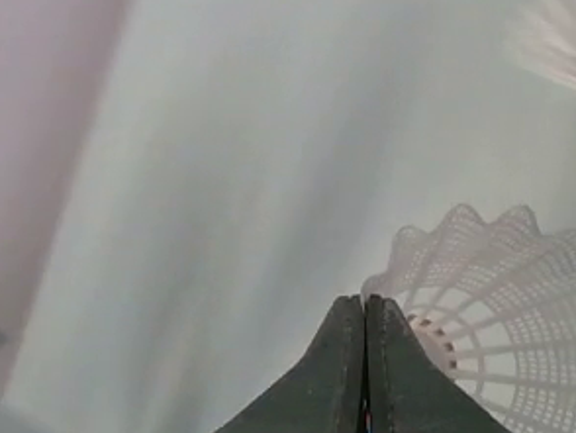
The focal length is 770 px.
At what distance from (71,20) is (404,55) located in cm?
38.9

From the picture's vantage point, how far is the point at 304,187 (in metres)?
0.510

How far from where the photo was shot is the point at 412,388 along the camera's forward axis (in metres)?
0.095

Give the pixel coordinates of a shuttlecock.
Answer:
(531, 322)

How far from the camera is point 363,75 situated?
49.3cm

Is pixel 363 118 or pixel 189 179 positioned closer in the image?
pixel 363 118

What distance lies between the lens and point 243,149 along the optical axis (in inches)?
22.21

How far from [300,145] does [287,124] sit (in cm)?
2.3

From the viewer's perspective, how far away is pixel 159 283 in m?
0.605

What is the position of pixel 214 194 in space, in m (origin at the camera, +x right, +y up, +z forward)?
(-0.053, 0.016, 0.578)

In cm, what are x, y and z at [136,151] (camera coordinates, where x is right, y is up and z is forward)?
(-12.7, 5.4, 66.7)

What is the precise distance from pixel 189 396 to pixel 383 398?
477 millimetres

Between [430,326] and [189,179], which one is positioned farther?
[189,179]

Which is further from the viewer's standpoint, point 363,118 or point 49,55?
point 49,55

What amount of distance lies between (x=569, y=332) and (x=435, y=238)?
9.8 centimetres

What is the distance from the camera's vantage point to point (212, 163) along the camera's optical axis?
1.924ft

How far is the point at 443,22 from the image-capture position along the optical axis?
0.454 meters

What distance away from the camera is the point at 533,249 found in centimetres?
38.1
